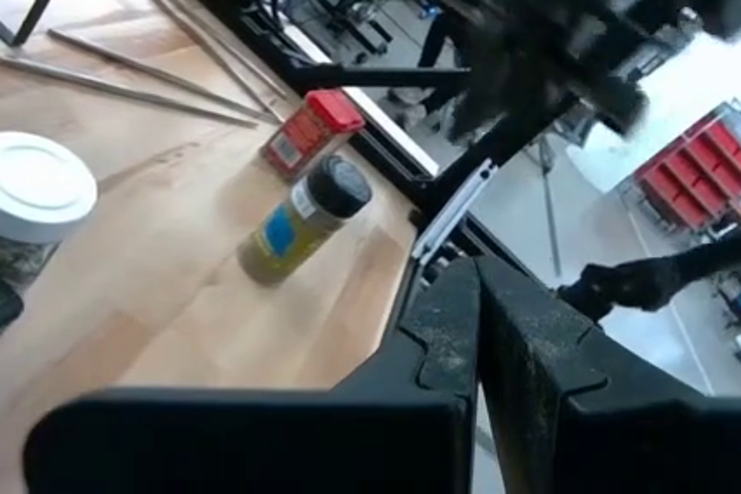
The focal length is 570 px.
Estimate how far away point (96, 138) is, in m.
0.402
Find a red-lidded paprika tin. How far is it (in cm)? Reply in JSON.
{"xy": [326, 120], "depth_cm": 51.6}
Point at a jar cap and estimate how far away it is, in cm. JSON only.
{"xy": [23, 192], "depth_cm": 20.3}
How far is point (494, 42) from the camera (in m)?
0.382
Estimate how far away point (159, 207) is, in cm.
40.2
